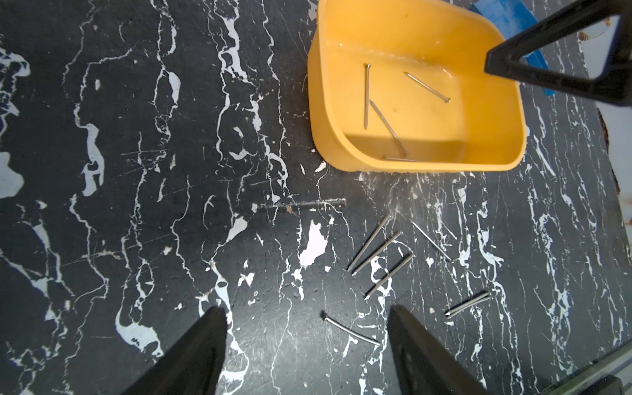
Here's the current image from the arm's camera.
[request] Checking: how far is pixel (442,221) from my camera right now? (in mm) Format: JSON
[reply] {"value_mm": 269}
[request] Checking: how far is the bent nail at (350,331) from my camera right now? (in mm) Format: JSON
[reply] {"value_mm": 211}
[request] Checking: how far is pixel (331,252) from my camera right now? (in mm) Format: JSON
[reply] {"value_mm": 217}
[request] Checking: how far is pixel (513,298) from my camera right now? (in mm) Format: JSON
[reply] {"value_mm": 294}
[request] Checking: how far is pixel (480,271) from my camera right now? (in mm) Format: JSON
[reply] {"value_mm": 279}
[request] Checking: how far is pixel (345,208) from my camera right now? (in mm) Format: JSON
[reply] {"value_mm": 228}
